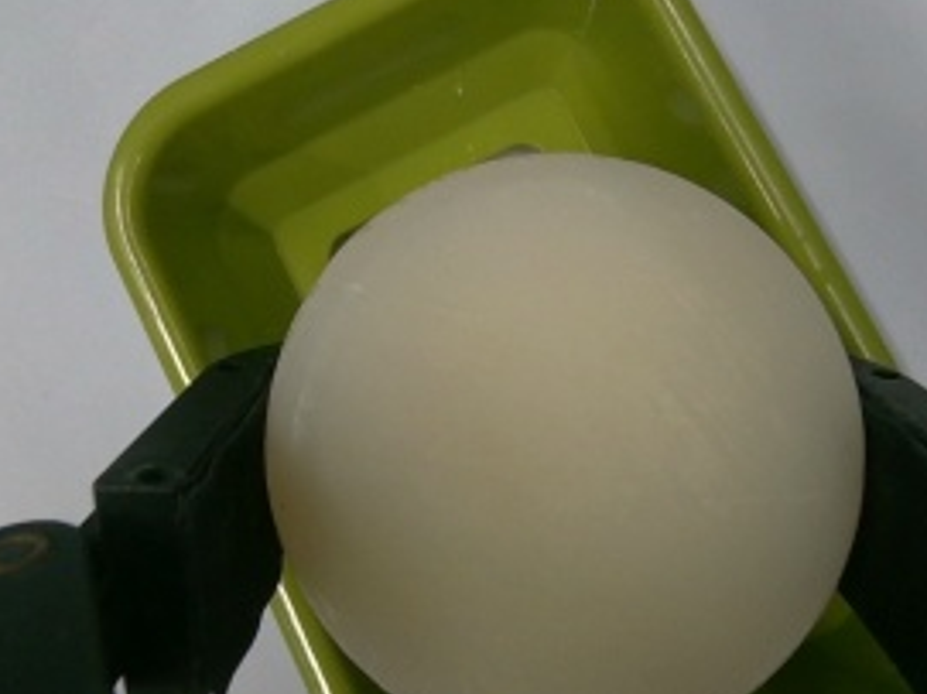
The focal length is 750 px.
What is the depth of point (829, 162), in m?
0.137
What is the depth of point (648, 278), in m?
0.072
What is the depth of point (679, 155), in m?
0.114
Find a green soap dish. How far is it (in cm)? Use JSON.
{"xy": [525, 42], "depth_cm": 12.6}
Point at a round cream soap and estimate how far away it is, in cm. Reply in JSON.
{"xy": [566, 446], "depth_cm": 7.1}
